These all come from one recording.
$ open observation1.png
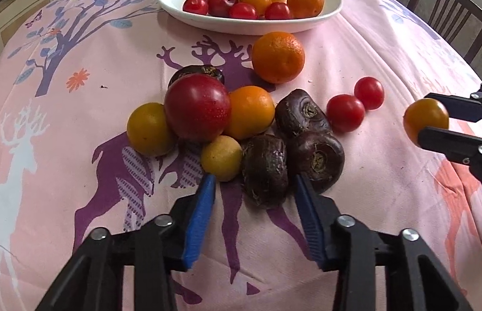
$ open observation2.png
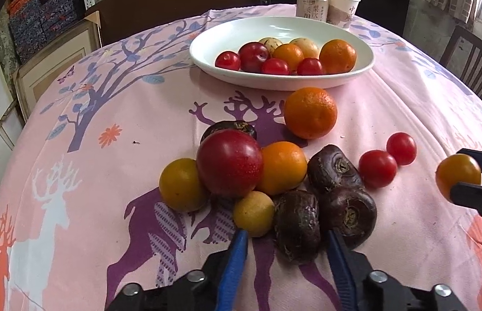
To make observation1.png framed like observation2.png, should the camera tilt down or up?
Up
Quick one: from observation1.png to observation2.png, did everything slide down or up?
Down
